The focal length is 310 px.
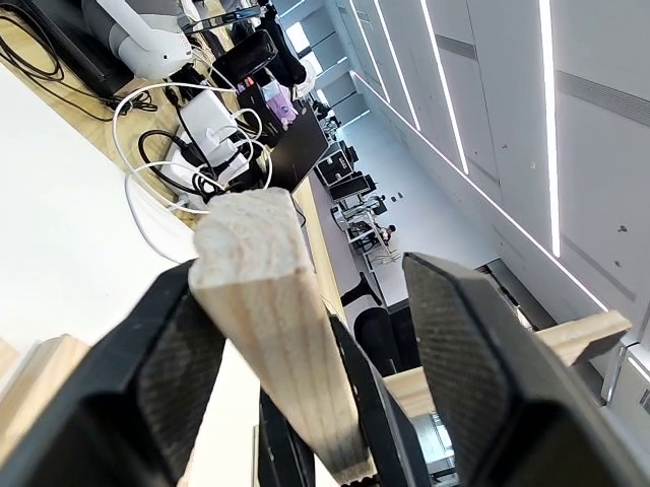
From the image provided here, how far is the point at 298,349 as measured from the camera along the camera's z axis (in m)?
0.07

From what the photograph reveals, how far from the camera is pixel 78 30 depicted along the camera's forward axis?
410 millimetres

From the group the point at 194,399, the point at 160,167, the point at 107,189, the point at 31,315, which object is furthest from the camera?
the point at 160,167

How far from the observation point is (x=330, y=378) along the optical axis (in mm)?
76

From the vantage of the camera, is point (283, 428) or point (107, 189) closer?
point (283, 428)

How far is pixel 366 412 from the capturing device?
3.46 inches

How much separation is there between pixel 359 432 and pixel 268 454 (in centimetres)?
2.7

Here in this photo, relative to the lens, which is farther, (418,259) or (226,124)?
(226,124)

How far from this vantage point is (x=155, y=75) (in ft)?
1.51

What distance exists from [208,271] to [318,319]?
0.03 metres

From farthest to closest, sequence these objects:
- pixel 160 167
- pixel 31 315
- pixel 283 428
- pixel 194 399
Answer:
pixel 160 167 → pixel 31 315 → pixel 283 428 → pixel 194 399

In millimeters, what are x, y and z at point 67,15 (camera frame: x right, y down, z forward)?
(-344, -316, 402)

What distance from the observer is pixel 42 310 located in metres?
0.24

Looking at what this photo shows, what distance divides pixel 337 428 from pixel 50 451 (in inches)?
2.48

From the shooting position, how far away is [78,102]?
15.35 inches

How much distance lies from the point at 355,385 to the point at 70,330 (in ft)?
0.88

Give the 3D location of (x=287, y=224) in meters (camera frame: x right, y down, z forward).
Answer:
(-0.008, -0.006, 0.069)

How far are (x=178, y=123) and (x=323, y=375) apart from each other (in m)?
0.66

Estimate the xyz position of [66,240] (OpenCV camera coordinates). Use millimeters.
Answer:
(-236, -9, 284)

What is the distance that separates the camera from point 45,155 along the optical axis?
0.30m

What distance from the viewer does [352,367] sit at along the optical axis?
0.298ft

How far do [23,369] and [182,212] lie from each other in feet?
1.02
